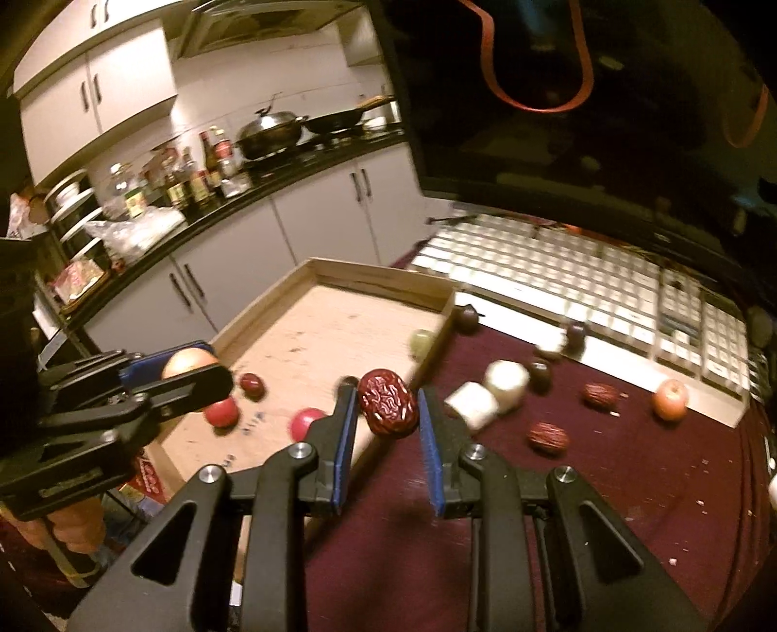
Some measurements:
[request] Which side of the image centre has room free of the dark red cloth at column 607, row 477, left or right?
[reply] Left
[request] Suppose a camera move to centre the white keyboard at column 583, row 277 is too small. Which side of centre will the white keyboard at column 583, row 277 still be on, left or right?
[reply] Right
